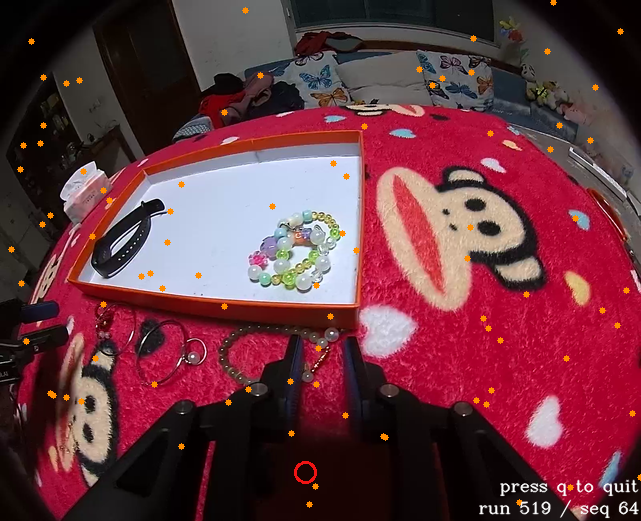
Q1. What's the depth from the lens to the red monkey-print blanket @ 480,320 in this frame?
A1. about 122 mm

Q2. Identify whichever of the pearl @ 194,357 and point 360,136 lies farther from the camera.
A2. point 360,136

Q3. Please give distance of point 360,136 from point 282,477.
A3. about 271 mm

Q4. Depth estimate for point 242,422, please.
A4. about 61 mm

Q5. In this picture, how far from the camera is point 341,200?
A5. about 194 mm

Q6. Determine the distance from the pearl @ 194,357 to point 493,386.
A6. about 175 mm

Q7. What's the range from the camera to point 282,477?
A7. about 90 mm

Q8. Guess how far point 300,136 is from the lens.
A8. about 225 mm

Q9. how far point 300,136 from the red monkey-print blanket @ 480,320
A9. about 231 mm

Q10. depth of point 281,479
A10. about 89 mm

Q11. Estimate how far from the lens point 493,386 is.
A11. about 99 mm

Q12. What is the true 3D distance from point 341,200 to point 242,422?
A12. about 174 mm

